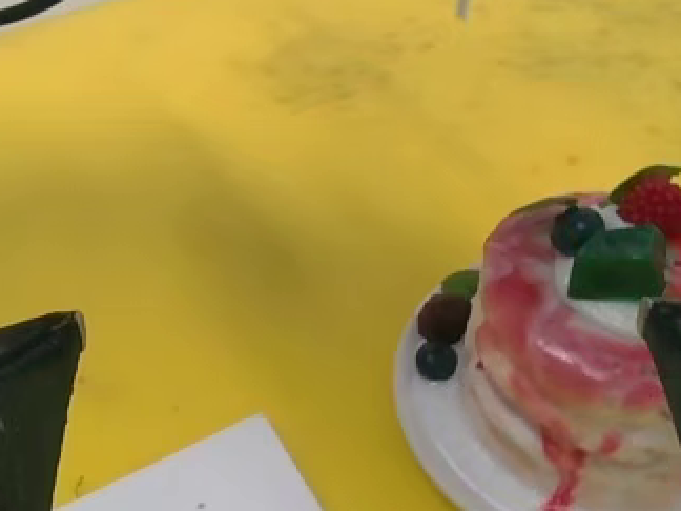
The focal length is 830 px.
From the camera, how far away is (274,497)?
0.256 meters

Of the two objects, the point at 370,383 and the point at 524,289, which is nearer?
the point at 524,289

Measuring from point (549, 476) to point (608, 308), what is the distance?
0.055m

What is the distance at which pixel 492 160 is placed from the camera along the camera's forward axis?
375 mm

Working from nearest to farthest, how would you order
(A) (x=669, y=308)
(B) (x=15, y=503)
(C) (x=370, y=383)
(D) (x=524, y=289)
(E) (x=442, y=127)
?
1. (B) (x=15, y=503)
2. (A) (x=669, y=308)
3. (D) (x=524, y=289)
4. (C) (x=370, y=383)
5. (E) (x=442, y=127)

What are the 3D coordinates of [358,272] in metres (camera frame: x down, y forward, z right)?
(0.007, 0.326, 0.007)

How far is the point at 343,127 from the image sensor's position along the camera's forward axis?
1.298ft

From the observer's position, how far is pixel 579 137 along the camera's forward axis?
0.384 m

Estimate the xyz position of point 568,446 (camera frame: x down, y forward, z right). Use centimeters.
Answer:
(5.3, 23.2, 6.3)

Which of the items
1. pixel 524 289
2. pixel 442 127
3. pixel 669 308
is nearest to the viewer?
pixel 669 308

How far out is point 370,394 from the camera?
28.8 centimetres

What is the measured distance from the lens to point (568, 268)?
228mm

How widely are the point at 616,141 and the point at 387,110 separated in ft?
0.351

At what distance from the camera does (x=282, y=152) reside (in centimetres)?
38.3

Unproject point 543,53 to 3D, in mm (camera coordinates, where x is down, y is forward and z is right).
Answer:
(-105, 434, 106)

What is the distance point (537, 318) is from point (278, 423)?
0.328ft

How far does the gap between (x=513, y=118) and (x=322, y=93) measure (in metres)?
0.095

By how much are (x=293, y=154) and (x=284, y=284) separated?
0.083 m

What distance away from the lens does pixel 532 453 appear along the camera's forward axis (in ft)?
0.787

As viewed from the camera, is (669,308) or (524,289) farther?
(524,289)

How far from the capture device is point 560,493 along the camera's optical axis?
0.792 ft

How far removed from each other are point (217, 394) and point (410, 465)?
71 mm
